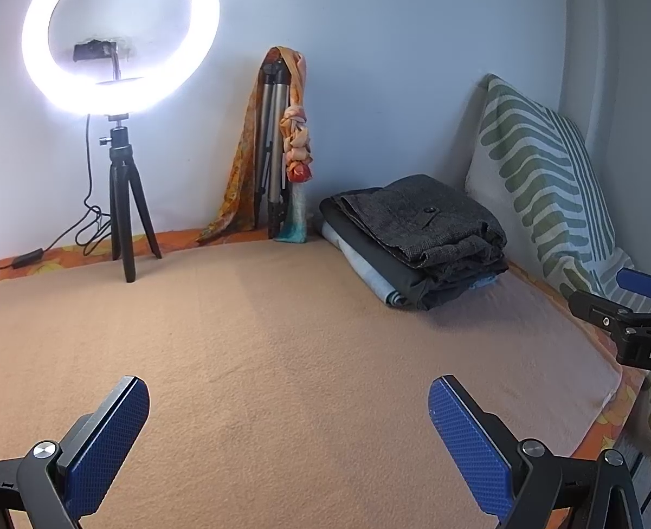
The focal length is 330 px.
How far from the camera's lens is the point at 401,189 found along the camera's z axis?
1.741 feet

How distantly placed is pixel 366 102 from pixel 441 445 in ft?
1.93

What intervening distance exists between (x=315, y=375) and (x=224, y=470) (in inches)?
5.20

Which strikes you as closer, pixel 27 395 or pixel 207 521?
pixel 207 521

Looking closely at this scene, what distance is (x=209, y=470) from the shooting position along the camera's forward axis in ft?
0.66

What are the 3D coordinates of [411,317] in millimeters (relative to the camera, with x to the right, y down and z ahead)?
(112, 68, 418)

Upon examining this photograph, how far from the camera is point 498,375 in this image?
33.9 cm

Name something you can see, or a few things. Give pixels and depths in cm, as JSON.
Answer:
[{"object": "orange scarf", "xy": [297, 140], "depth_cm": 47.1}, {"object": "small tripod", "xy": [121, 156], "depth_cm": 34.6}]

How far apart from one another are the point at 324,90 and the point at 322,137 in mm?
92

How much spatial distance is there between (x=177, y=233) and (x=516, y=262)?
71.7 cm

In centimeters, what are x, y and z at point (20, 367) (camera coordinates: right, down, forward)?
(-32.2, 10.7, 22.7)

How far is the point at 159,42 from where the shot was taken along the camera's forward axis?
1.195ft

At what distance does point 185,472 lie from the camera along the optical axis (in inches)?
7.70

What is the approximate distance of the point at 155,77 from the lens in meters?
0.32

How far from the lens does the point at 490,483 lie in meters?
0.06

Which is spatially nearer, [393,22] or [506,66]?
[393,22]

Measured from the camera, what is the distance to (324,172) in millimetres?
634
